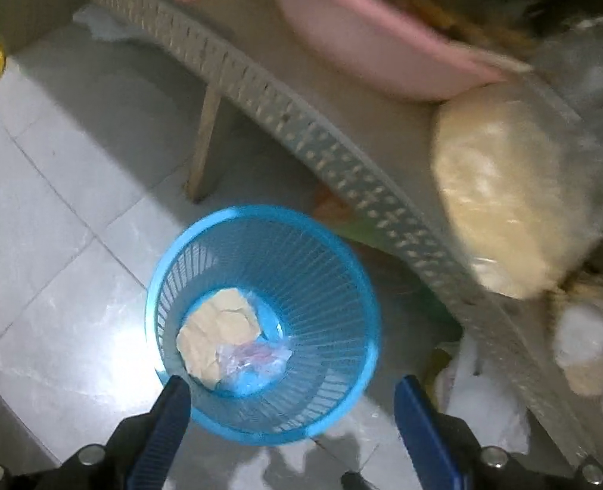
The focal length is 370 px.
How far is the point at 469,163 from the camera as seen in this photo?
0.28 m

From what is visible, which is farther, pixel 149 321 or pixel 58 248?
pixel 58 248

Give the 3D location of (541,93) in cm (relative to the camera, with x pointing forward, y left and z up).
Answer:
(22.7, -18.7, 12.6)

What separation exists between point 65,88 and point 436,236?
0.72 m

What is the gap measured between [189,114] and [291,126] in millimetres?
432

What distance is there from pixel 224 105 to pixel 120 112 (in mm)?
345

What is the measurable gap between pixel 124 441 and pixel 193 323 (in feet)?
1.49

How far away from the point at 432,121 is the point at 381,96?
5.4 centimetres

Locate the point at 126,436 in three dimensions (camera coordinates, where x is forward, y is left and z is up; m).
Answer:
(0.073, 0.043, -0.046)

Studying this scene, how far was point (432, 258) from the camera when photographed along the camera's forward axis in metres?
0.31

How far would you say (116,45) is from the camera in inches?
25.67

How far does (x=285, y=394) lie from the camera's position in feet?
1.52

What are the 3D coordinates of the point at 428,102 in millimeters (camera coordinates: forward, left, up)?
(326, -123, 142)

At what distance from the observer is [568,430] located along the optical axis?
0.31 meters

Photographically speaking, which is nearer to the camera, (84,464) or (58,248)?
(84,464)

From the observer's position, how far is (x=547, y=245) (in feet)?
0.87

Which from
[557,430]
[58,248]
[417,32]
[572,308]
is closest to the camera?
[417,32]

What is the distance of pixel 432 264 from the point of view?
0.31 meters

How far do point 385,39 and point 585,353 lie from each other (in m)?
0.32

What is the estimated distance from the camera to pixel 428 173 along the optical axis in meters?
0.30

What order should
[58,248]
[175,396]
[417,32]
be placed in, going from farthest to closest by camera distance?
[58,248]
[417,32]
[175,396]

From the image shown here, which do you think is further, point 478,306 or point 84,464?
point 478,306

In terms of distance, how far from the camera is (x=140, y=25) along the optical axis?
309 mm
